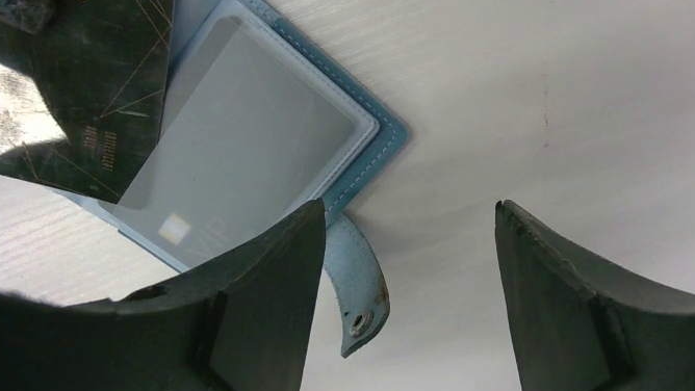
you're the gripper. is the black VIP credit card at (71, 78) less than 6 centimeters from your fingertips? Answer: no
